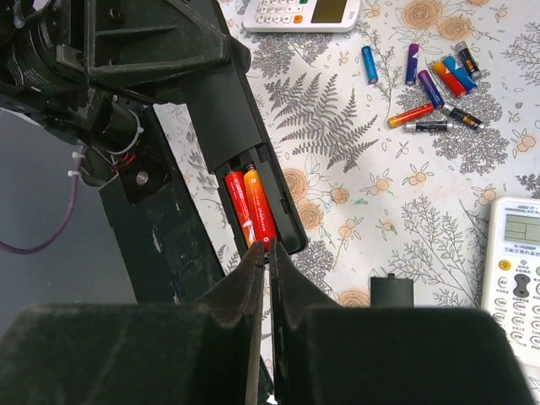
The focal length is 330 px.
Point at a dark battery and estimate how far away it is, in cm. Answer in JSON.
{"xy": [418, 126], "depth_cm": 32.7}
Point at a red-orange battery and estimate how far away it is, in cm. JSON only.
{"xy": [234, 177], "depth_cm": 16.8}
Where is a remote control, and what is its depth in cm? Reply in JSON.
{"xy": [267, 16], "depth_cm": 40.8}
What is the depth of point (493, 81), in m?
0.320
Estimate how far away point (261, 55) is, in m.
0.424
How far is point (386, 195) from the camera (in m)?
0.332
